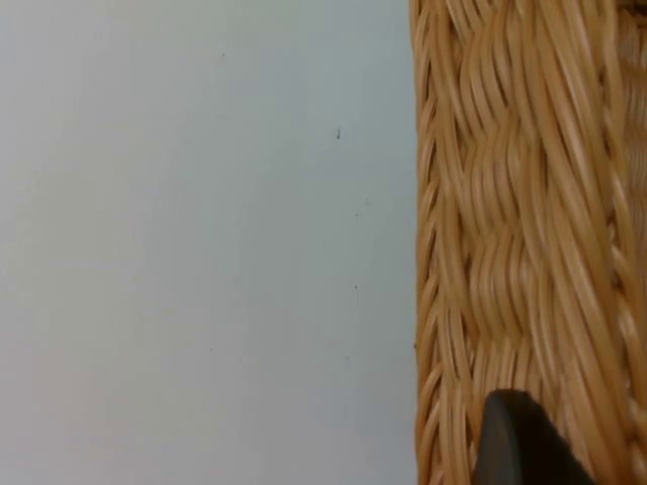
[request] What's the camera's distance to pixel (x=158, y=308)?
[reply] 10.2in.
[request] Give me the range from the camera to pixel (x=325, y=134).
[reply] 12.7in.
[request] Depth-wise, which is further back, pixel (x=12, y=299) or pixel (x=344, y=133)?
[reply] Pixel (x=344, y=133).
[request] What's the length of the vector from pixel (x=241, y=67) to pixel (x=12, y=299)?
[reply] 5.9in.
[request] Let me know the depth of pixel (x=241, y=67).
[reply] 12.0in.
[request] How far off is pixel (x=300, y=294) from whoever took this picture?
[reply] 11.7in.
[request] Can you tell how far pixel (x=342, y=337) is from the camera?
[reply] 12.1in.
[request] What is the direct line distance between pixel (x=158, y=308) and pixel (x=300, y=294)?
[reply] 2.7in.
